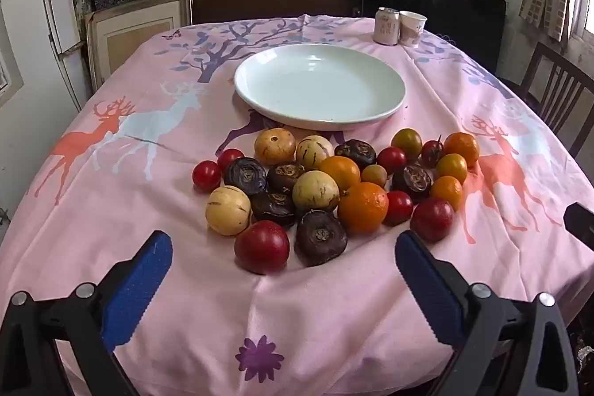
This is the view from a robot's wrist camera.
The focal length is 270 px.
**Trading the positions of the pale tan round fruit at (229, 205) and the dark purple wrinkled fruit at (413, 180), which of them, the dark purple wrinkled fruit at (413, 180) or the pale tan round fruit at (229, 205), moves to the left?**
the dark purple wrinkled fruit

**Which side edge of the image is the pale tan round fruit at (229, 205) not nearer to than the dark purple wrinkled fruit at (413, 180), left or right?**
right

